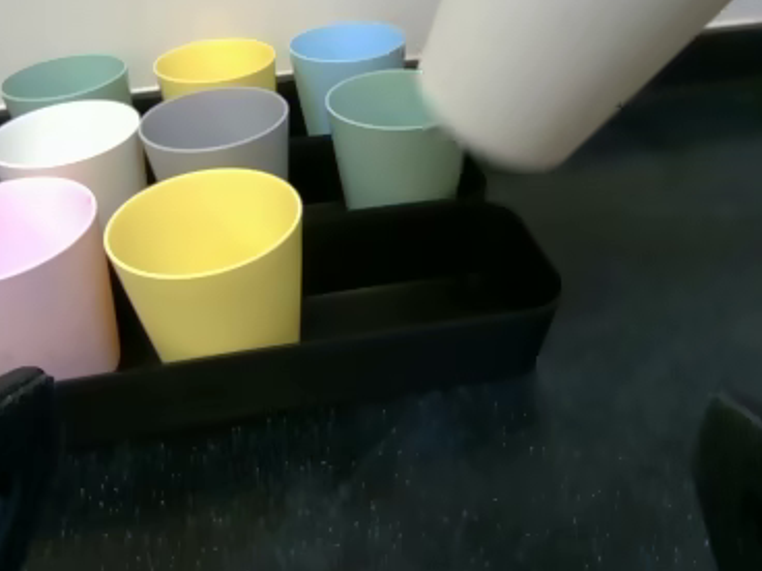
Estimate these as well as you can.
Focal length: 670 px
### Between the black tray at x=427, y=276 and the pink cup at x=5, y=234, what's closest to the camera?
pink cup

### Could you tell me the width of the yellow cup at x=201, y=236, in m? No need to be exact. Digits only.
0.06

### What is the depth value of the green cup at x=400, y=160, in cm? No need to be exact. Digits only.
33

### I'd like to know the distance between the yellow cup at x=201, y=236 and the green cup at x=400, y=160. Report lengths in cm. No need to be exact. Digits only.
10

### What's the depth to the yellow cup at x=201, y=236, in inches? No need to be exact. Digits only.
11

